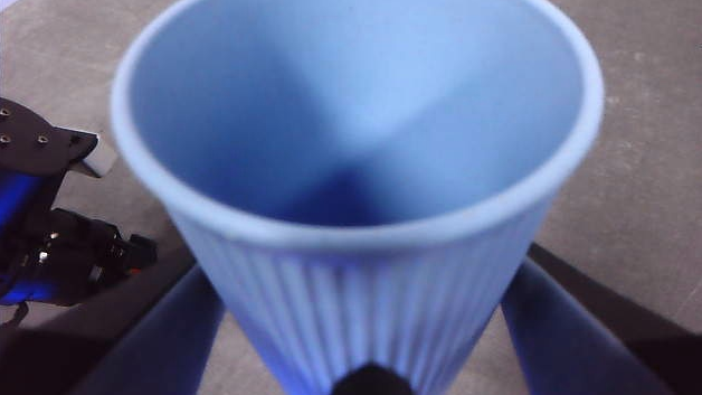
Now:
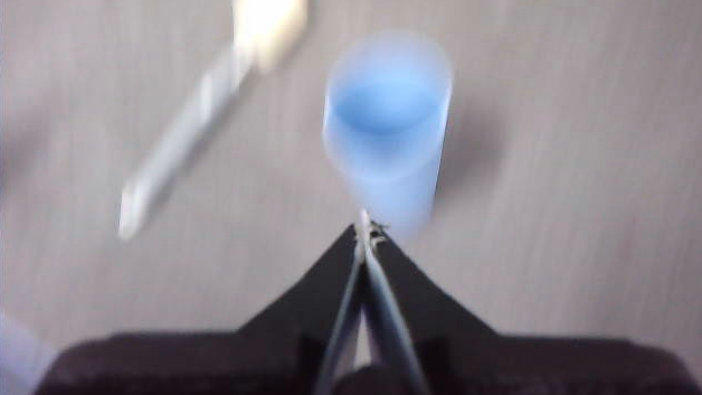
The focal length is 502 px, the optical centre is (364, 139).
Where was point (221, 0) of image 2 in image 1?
hidden
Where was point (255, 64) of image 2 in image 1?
hidden
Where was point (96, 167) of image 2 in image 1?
hidden
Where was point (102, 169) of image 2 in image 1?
hidden
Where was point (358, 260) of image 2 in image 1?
on the gripper
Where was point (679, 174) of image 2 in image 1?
out of view
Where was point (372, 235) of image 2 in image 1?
on the gripper
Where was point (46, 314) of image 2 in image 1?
out of view
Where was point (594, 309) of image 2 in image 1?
out of view
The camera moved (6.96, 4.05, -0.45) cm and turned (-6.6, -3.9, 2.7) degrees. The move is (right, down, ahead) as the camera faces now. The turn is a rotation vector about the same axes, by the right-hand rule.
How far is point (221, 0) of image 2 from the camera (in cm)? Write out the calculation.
Match in image 1: hidden, so can't triangulate
Estimated depth ≈ 59.3 cm
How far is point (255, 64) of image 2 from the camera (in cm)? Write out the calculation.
Match in image 1: hidden, so can't triangulate
Estimated depth ≈ 52.8 cm
